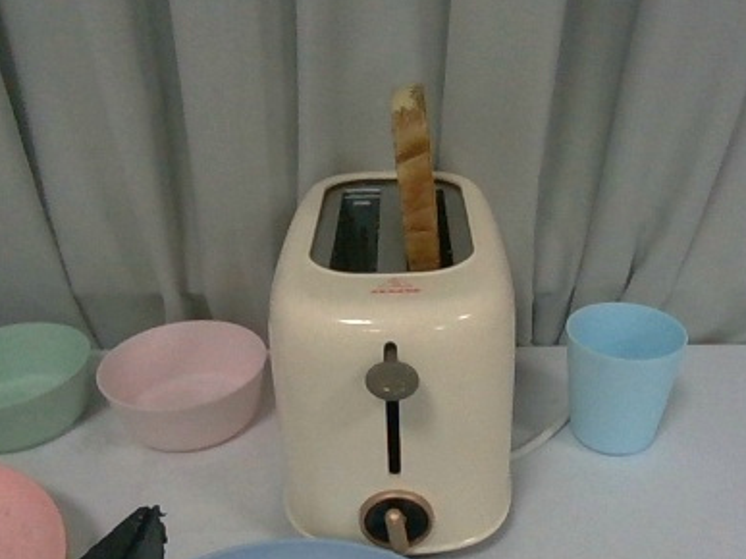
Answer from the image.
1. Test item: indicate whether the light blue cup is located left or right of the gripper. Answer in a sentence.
That's right.
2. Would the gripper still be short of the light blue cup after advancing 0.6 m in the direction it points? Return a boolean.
false
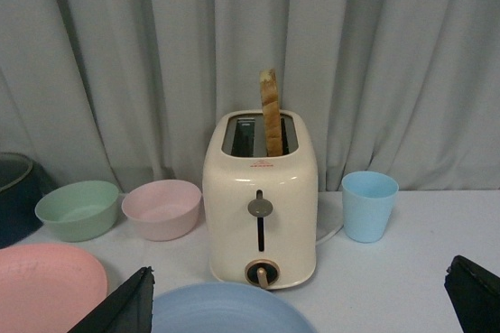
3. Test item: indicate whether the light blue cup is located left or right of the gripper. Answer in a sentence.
That's right.
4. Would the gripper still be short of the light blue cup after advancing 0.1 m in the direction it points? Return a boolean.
true
